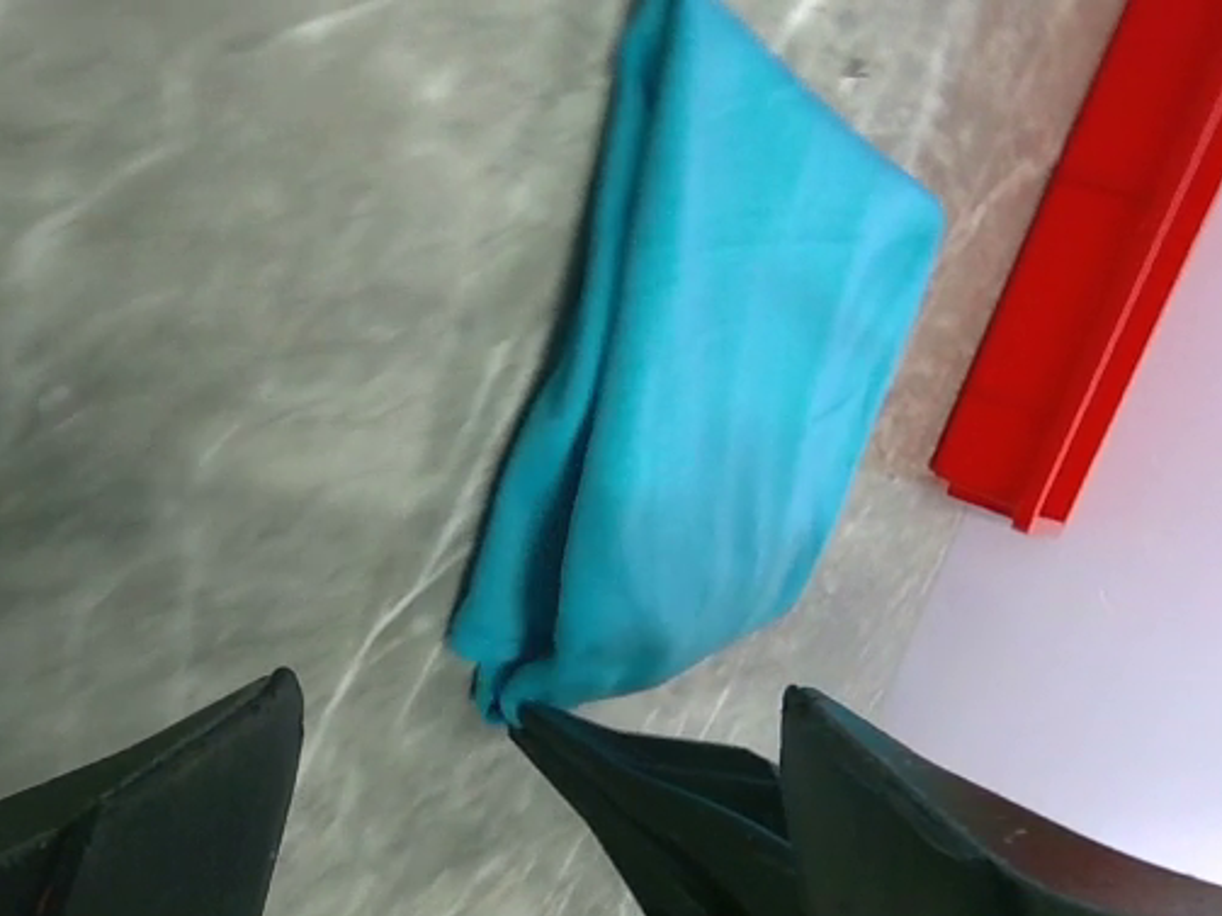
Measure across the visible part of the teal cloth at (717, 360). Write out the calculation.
Actual span ≈ 19.0 cm
Opposite edges: (621, 693), (799, 80)
Apparent span = √((799 - 621)² + (693 - 80)²) = 638 px
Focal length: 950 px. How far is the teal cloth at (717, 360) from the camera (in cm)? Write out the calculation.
Depth = focal length × actual span / apparent span = 950 × 19.0 / 638 = 28.3 cm
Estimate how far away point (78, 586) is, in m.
0.168
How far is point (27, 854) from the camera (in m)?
0.079
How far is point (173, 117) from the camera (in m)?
0.148
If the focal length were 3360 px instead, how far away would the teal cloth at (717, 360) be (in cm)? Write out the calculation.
Depth = focal length × actual span / apparent span = 3360 × 19.0 / 638 = 100.1 cm
